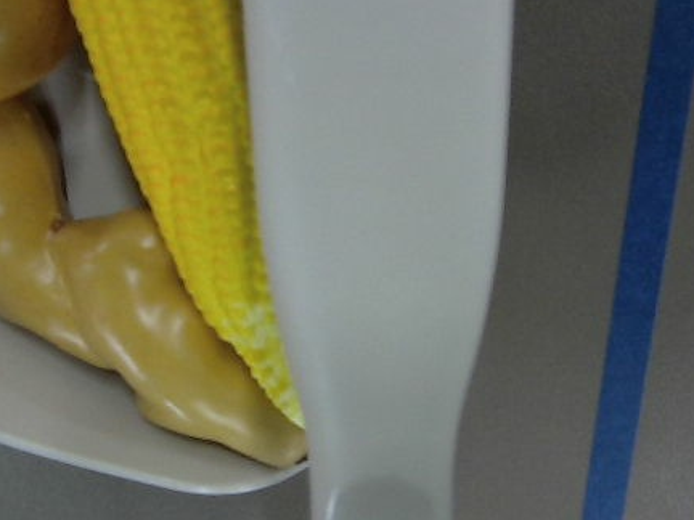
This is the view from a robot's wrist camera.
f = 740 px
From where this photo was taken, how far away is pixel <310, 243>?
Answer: 10.7 centimetres
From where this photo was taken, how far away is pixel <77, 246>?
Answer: 17.2 centimetres
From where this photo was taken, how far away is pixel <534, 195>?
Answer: 18.1 centimetres
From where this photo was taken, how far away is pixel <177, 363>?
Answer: 17.1 centimetres
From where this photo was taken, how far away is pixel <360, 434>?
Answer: 11.6 centimetres
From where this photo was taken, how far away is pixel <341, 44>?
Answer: 9.8 centimetres
